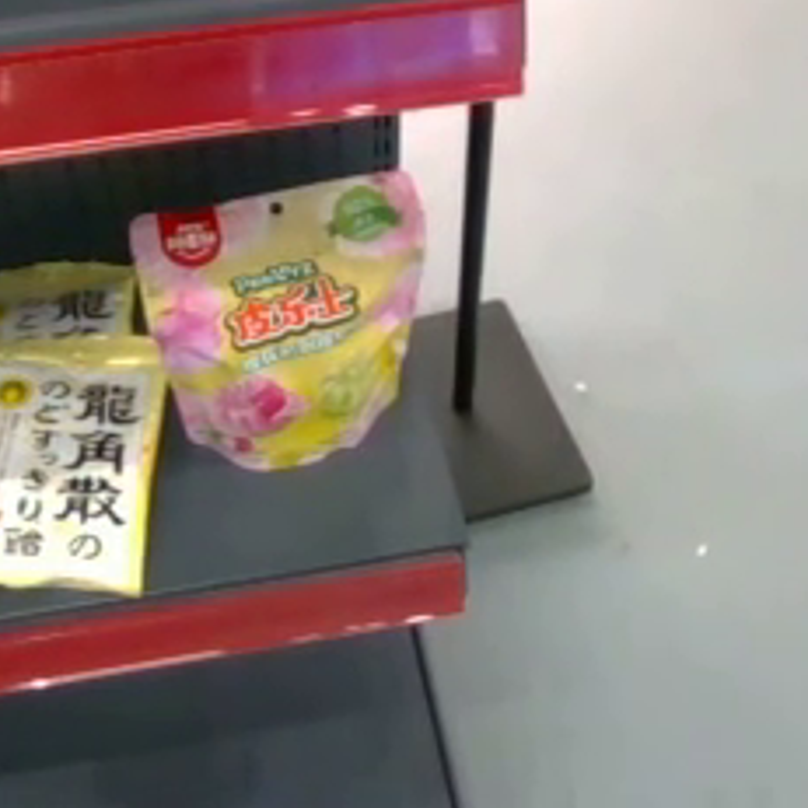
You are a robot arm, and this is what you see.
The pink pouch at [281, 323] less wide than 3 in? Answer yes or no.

no

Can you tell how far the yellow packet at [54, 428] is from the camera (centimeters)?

~80.2 cm

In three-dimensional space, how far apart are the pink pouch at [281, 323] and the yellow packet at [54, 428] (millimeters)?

~198 mm

